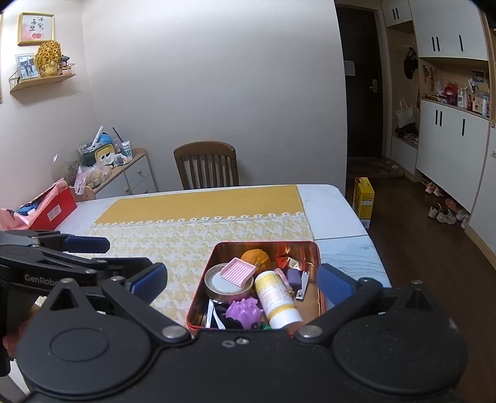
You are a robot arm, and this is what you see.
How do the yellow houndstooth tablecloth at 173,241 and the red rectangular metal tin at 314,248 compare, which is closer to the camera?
red rectangular metal tin
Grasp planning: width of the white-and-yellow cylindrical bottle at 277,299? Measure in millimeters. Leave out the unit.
43
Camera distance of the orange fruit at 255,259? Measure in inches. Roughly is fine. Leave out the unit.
15
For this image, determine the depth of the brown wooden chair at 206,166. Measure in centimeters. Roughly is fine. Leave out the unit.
140
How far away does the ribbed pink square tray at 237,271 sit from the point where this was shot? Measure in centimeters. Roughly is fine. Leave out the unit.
36
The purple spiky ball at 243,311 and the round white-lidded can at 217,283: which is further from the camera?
round white-lidded can
